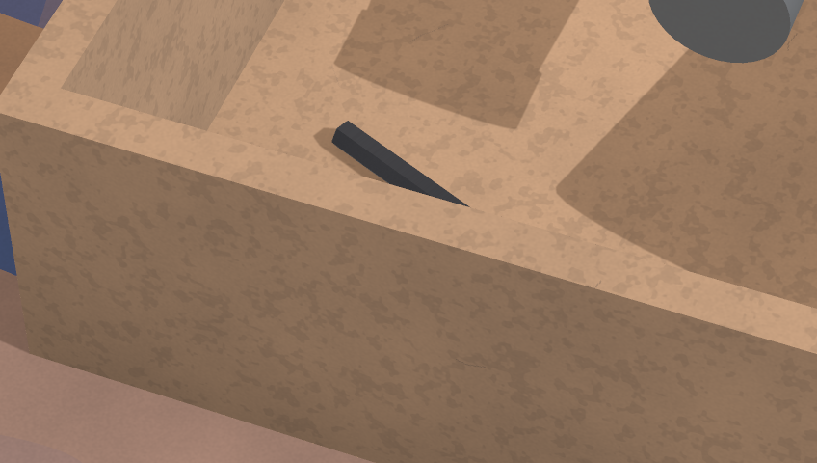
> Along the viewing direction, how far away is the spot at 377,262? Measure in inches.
23.0
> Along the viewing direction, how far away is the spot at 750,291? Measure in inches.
22.2
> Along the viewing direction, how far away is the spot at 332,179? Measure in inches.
23.0
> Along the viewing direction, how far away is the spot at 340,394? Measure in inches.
24.4
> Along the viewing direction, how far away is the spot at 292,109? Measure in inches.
27.3
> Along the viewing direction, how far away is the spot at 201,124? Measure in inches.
27.0
